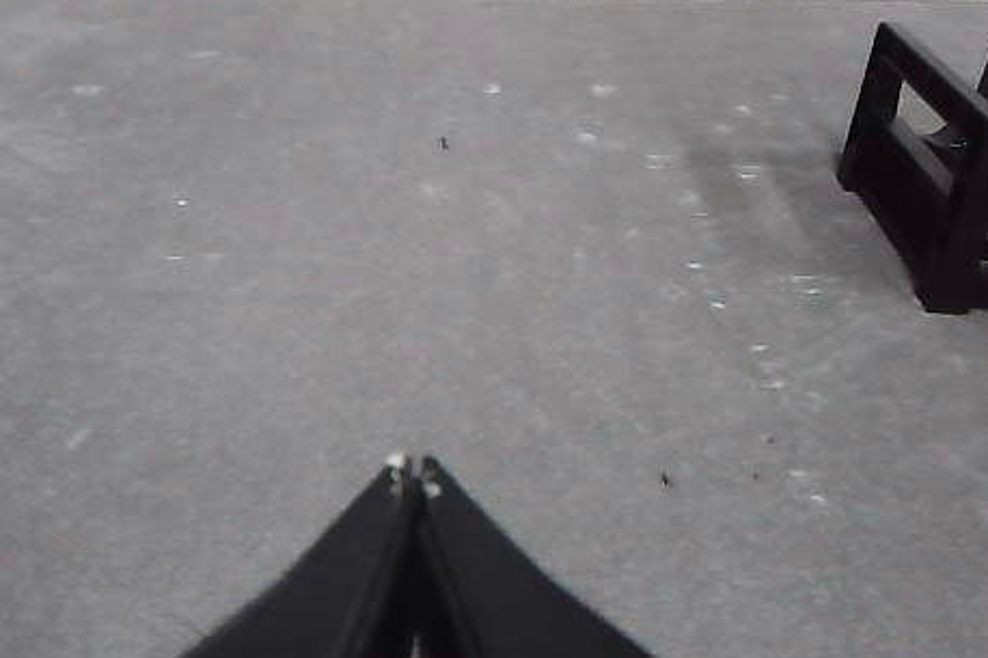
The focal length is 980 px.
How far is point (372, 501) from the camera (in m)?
0.115
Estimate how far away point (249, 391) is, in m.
0.340
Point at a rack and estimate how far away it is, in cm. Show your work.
Location: (971, 184)
Opposite edges: (962, 76), (962, 313)
Size in the image = 313 − 76 = 237 px
Physical size ≈ 9.3 cm
Distance from the camera = focal length × physical size / size in the image = 980 × 9.3 / 237 = 38.5 cm
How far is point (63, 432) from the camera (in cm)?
32.1
